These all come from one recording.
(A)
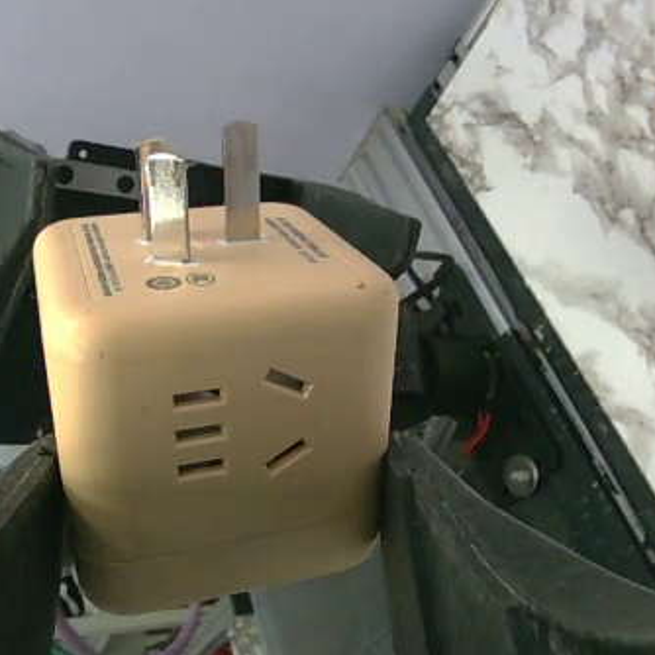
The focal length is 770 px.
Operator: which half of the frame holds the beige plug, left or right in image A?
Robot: left
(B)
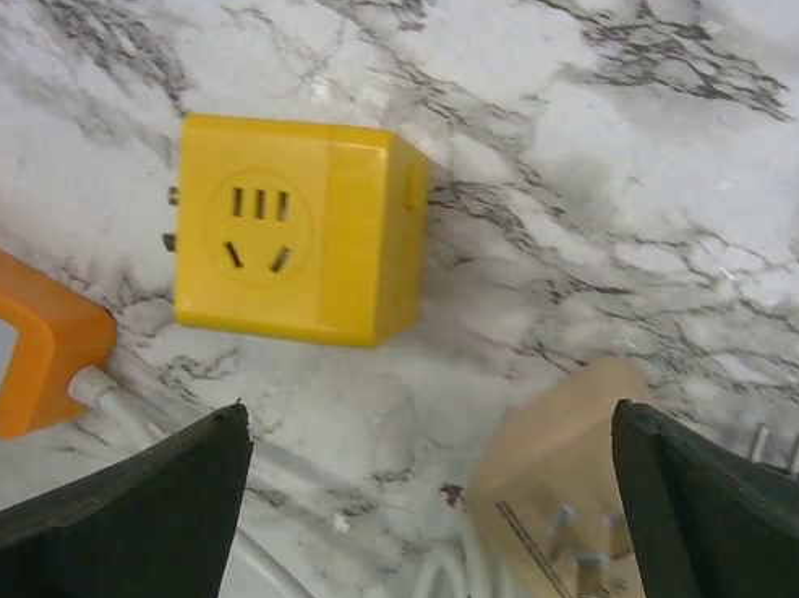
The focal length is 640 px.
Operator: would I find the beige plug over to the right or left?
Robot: right
